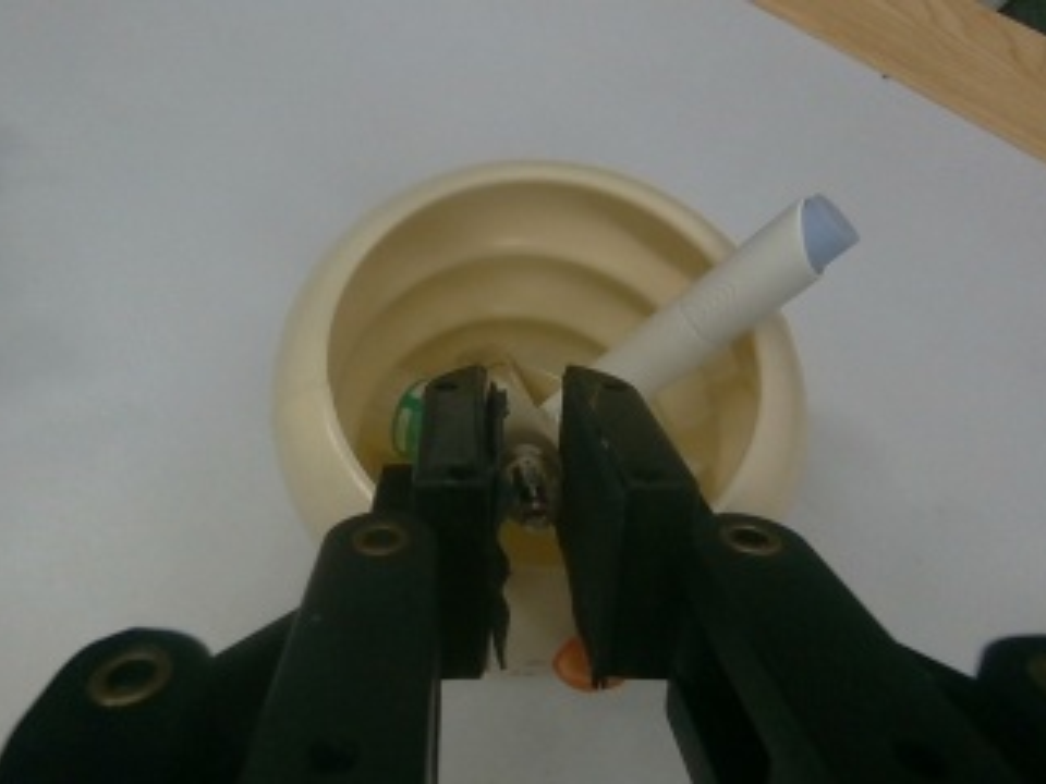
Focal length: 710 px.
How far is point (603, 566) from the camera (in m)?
0.076
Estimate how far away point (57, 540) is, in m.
0.213
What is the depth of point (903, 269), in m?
0.251
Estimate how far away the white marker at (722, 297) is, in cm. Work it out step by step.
True size ≈ 1.1 cm
Edge pixels: (706, 275), (745, 327)
Size in pixels = √((745 − 706)² + (327 − 275)²) = 65 px
Depth = focal length × true size ÷ size in pixels = 710 × 1.1 ÷ 65 = 12.0 cm
